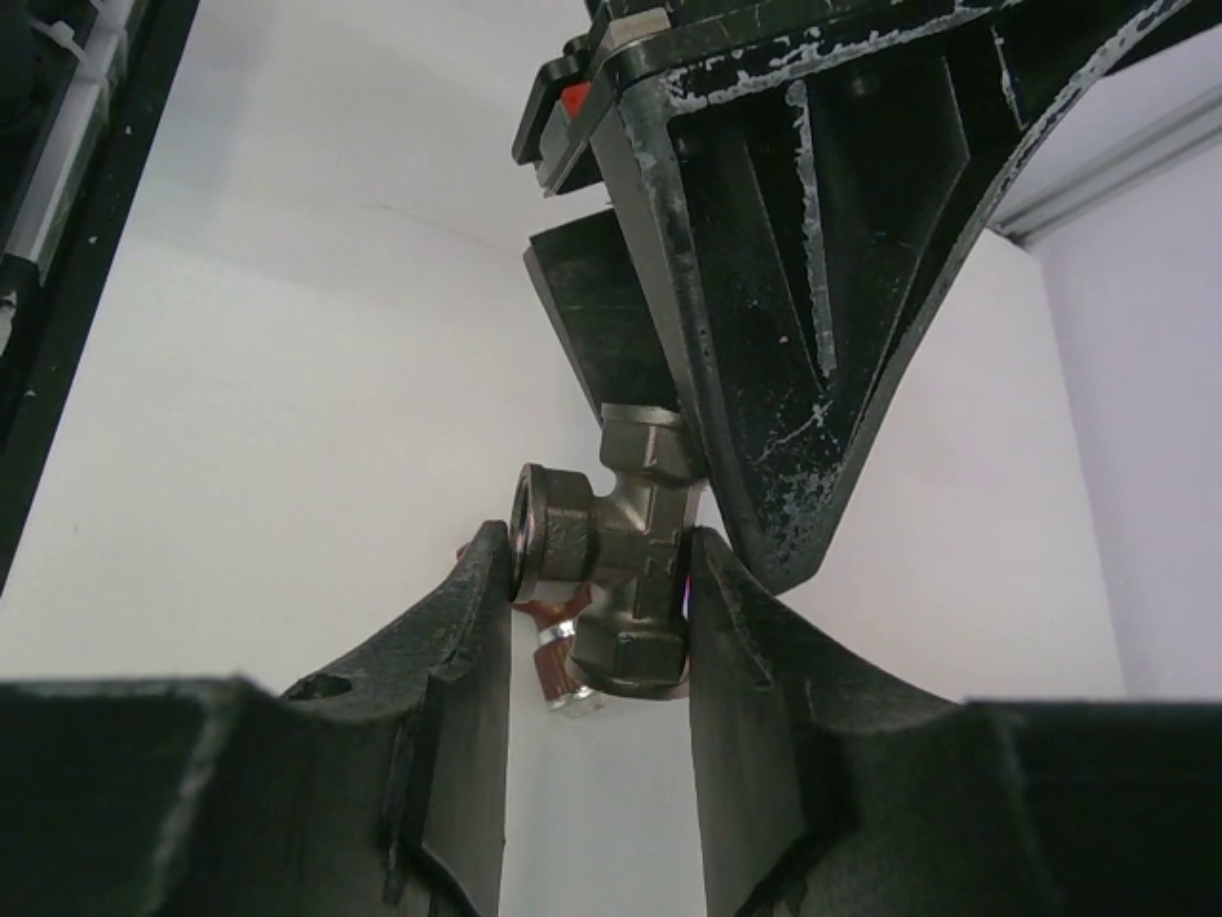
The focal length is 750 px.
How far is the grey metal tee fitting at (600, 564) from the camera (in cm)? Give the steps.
Actual span ~ 5.3 cm
Edge pixels: (589, 685), (616, 405)
Apparent span = sqrt((616 - 589)**2 + (685 - 405)**2) = 281 px
Distance = focal length * actual span / apparent span = 750 * 5.3 / 281 = 14.1 cm
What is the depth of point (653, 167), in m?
0.100
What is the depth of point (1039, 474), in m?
0.595
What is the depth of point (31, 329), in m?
0.262
